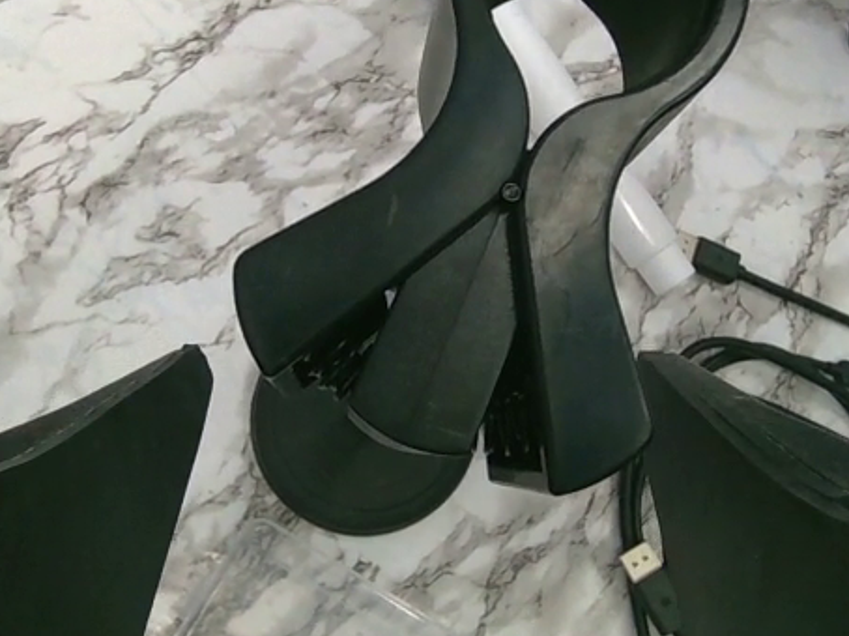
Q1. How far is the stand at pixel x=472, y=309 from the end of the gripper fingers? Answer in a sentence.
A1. The stand at pixel x=472, y=309 is located 0.027 meters from the end effector's fingertips.

